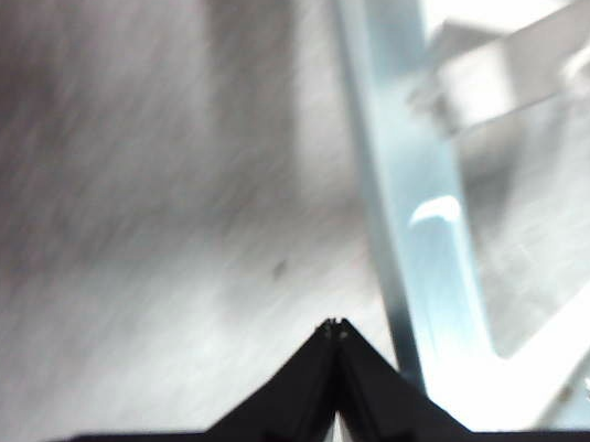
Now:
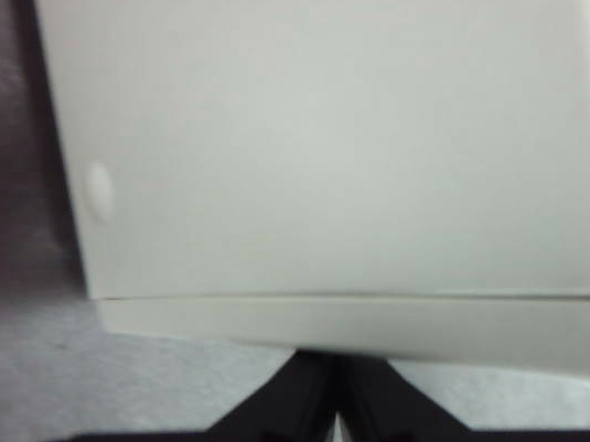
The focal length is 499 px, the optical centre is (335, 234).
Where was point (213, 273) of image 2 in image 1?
out of view
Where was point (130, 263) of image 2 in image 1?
out of view
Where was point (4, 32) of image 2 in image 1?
out of view
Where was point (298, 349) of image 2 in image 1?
on the gripper
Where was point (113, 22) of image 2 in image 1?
out of view
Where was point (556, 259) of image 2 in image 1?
out of view
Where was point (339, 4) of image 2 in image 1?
out of view
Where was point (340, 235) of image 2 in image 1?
out of view
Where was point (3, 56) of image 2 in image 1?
out of view
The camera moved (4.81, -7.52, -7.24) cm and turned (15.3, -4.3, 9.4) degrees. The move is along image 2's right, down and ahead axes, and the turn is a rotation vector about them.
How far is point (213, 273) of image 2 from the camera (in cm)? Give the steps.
In image 1: out of view, so can't triangulate
Estimated depth ≈ 12.0 cm
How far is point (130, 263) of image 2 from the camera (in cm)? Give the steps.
In image 1: out of view, so can't triangulate
Estimated depth ≈ 14.8 cm
